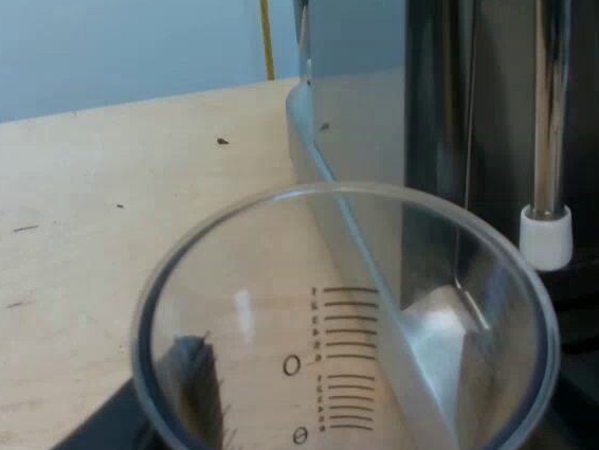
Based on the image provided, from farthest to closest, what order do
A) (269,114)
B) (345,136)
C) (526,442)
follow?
(269,114) > (345,136) > (526,442)

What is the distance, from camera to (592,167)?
0.19m

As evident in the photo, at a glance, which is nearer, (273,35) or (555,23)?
(555,23)

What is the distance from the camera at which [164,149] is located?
15.85 inches

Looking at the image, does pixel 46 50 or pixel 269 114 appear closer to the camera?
pixel 269 114

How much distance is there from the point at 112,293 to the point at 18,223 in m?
0.09

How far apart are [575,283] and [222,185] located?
214 mm

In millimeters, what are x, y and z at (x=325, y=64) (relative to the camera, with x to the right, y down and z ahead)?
(10, -63, 253)

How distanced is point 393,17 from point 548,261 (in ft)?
0.25

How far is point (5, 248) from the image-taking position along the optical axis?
0.33 m

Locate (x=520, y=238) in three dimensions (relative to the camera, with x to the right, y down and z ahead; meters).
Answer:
(0.058, 0.004, 0.169)

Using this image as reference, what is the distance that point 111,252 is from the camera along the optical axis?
1.059 feet

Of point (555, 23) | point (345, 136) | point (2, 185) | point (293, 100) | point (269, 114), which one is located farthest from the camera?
point (269, 114)

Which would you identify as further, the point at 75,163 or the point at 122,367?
the point at 75,163

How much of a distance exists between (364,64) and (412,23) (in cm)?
4.2

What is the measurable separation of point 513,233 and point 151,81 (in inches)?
32.14

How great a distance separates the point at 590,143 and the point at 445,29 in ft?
0.19

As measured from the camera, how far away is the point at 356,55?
0.686 ft

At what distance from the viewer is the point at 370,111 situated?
0.20 m

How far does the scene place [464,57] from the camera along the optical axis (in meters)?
0.16

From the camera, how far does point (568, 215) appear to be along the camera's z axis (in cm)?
16.2

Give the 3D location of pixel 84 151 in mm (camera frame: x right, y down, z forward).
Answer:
(-134, -46, 408)

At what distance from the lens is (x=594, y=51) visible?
0.546 feet
